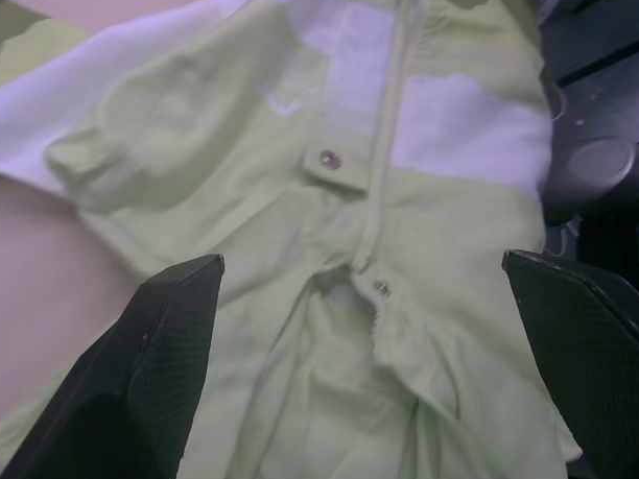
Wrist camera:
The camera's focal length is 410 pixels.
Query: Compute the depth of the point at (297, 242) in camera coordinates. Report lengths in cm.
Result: 18.4
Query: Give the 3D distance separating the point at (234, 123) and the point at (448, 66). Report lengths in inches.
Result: 5.5
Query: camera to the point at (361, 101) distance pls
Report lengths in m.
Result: 0.224
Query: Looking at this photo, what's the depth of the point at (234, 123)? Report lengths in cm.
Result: 20.6
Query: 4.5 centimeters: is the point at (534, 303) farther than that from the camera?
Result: yes
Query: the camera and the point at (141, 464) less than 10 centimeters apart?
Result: yes
